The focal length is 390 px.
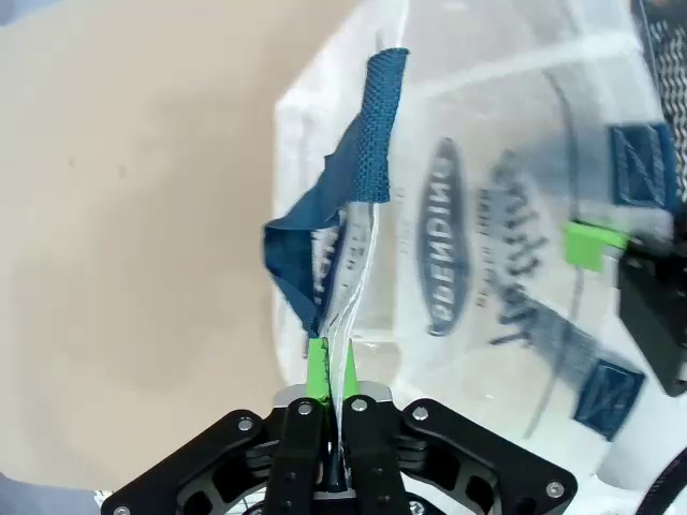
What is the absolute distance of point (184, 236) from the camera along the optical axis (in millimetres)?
350

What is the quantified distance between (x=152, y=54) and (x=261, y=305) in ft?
0.884

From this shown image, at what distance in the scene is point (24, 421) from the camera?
1.185 feet

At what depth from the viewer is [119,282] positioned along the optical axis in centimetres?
34.7

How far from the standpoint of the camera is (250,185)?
35.0cm

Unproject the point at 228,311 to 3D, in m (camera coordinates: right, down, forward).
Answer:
(-0.116, 0.049, 0.379)

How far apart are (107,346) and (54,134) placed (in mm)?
228

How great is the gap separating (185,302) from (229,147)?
157mm

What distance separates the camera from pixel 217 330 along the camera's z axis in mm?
382

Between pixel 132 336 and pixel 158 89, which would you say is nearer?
pixel 158 89

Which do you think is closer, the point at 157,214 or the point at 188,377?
the point at 157,214

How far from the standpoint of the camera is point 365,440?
0.305 ft

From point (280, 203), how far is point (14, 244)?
0.978ft

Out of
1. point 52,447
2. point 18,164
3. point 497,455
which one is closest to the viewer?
point 497,455

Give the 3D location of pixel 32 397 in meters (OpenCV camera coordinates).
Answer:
(-0.390, 0.169, 0.356)

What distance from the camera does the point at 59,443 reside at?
0.380m

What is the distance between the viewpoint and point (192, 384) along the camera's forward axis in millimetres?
393

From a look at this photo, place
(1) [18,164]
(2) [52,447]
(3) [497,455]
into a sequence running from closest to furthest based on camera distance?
(3) [497,455]
(1) [18,164]
(2) [52,447]

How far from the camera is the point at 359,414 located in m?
0.104

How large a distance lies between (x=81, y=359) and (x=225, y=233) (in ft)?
0.750

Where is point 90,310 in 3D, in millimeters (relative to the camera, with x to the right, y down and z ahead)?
(-265, 50, 347)

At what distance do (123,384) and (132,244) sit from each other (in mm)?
165
